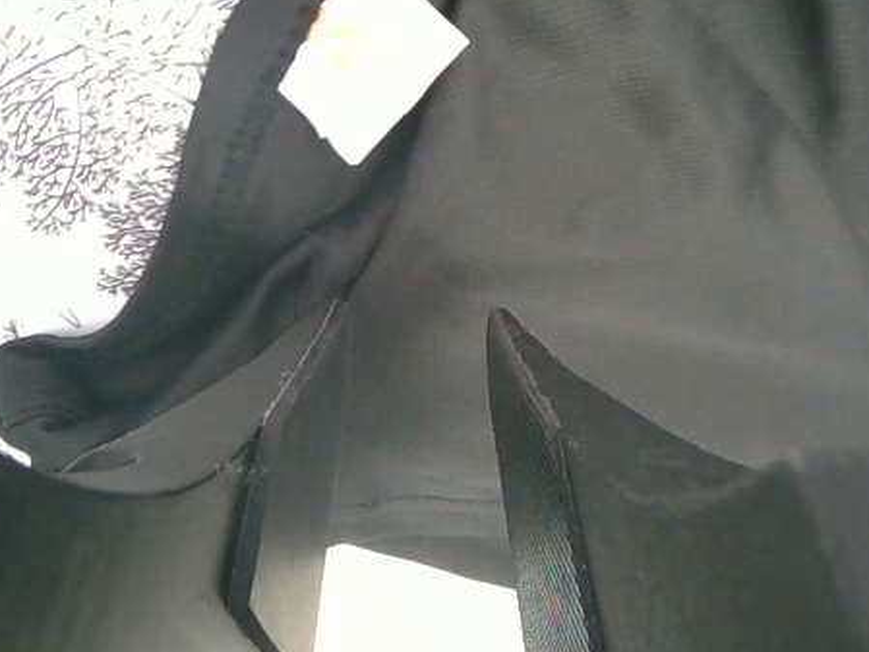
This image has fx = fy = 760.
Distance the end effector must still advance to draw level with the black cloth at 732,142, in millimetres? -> Approx. 32 millimetres.
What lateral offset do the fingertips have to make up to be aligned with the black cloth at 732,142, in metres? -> Right by 0.066 metres.
